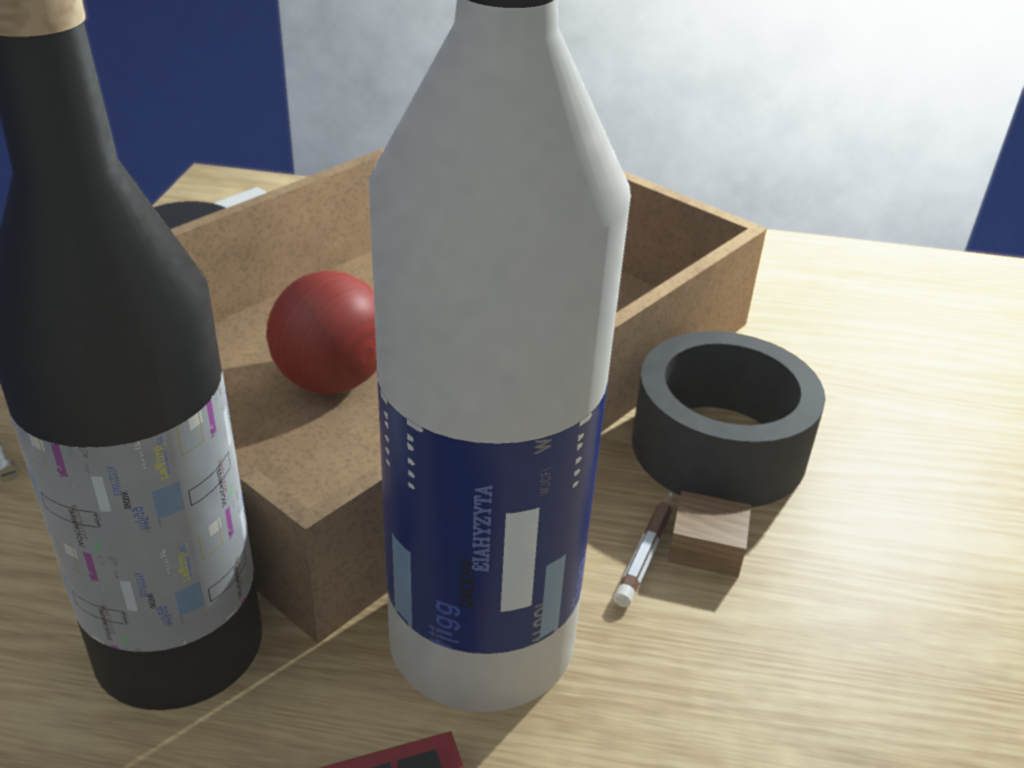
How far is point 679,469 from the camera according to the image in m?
0.556

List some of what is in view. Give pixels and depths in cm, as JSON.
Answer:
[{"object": "pencil", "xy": [643, 553], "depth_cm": 51.8}]

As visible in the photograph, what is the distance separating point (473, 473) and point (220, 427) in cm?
10.2

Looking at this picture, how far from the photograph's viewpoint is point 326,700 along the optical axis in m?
0.450

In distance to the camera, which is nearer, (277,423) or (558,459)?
(558,459)

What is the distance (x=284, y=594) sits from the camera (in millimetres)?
476

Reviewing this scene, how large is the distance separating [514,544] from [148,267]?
16.5cm

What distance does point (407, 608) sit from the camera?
428 millimetres

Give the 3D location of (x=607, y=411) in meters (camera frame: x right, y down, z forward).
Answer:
(0.056, 0.016, 0.600)

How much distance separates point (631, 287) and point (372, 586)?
1.096 ft

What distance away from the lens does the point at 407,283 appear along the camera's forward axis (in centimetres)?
32.9

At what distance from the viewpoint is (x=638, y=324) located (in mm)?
581

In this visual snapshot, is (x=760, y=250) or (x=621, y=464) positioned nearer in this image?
(x=621, y=464)

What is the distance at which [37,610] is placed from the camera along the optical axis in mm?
483

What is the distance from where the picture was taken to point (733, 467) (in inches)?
21.33

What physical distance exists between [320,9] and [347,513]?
2.452 feet

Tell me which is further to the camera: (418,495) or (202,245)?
(202,245)

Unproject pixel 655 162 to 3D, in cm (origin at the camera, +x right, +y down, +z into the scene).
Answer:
(15.2, -23.4, 107.8)
